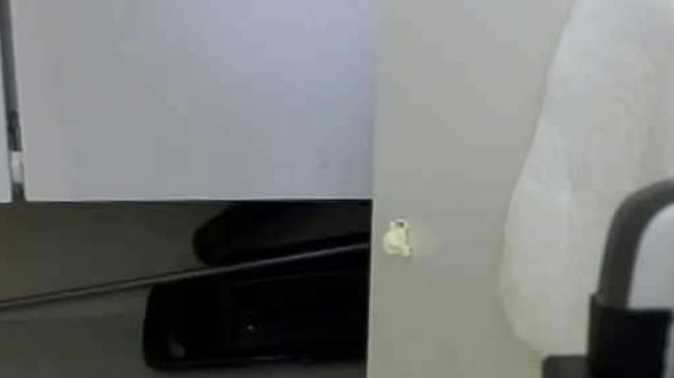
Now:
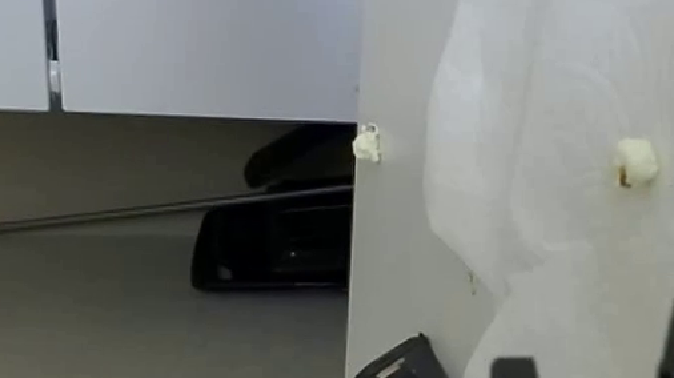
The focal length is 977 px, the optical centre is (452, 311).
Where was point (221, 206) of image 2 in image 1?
[168, 282]
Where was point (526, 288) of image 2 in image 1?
out of view
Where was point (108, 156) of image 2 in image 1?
[46, 237]
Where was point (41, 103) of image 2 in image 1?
[3, 194]
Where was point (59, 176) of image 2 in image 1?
out of view
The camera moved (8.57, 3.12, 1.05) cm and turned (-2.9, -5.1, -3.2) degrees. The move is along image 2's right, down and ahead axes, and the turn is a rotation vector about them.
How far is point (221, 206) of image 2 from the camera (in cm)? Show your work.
Match in image 1: (168, 282)
Lens distortion: small
With the camera's turn undone = (168, 282) rotated by (2.9, 5.1, 3.2) degrees = (263, 220)
Disparity in x = 263 - 221 = 42 px
Pixels from centre = 263 - 452 = -189 px
Depth = (focal length * move right - pixels from centre * move ahead) / disparity = (977 * 8.57 - (-189) * 1.05) / 42 = (8372.89 - (-198.45)) / 42 = 8571.34 / 42 = 204.1 cm
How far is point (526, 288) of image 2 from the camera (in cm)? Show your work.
Match in image 1: out of view, so can't triangulate
Depth ≈ 35.9 cm
